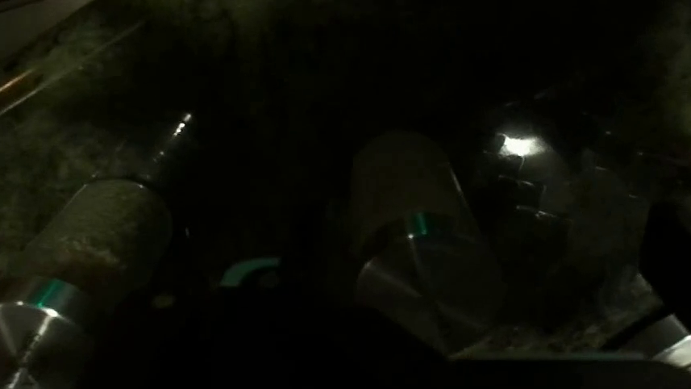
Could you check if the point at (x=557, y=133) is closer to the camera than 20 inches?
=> Yep
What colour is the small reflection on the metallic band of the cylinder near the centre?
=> Green or teal
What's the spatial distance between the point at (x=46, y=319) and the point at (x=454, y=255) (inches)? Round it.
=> 5 inches
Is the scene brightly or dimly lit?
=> Dimly lit
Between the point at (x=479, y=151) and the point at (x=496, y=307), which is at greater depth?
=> The point at (x=479, y=151)
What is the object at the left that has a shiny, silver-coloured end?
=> A cylindrical container
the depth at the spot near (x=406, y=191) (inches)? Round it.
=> 8 inches
